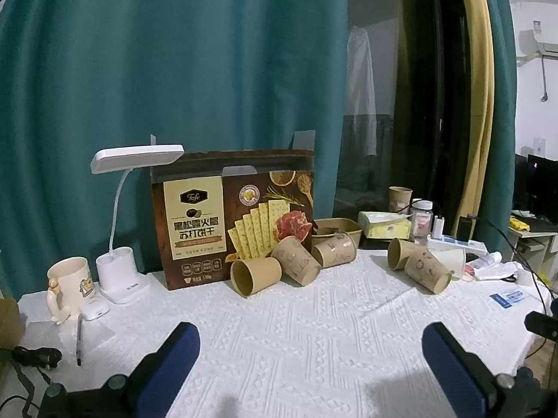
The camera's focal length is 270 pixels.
How big is the cartoon-printed brown cup at pixel (297, 263) along its longest side, in metres? Reply in plain English. I'd guess 0.10 metres.
How long is the plain cup at pixel (251, 275), in metres? Reply in plain English. Looks like 0.10 metres.
